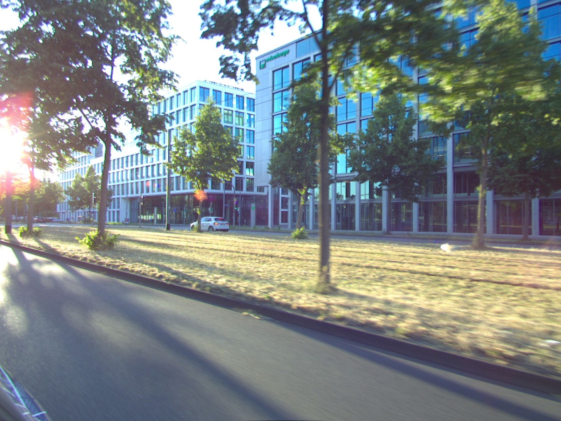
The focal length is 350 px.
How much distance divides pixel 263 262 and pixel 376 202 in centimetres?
3680

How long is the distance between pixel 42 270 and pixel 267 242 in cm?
1050

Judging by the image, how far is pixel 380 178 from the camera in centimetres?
3003

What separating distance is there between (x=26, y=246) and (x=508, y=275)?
1733 cm

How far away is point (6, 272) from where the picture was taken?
9328 mm

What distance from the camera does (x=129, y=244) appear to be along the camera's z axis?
1699cm

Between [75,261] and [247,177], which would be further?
[247,177]

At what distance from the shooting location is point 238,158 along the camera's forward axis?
30379 millimetres

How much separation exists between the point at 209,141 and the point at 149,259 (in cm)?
1798

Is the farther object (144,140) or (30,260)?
(30,260)

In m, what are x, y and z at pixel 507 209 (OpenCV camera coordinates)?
(23.00, -0.06, 34.86)

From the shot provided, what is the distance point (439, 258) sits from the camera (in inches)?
440

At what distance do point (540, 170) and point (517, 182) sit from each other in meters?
1.68

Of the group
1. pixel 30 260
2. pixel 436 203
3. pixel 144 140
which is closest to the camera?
pixel 144 140

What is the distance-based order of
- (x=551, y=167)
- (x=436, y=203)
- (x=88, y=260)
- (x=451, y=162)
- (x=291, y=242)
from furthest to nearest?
(x=436, y=203), (x=451, y=162), (x=551, y=167), (x=291, y=242), (x=88, y=260)

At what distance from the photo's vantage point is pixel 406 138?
28.2 metres

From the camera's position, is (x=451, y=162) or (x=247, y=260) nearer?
(x=247, y=260)

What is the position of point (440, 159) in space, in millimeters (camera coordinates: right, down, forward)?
(13335, -4126, 28855)

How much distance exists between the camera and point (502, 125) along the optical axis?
1390cm

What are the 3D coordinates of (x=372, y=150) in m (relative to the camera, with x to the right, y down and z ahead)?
(7.81, -4.90, 29.38)

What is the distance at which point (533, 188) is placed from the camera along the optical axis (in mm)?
23692

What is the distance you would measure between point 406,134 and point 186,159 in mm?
17899

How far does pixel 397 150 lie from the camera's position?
28163 millimetres
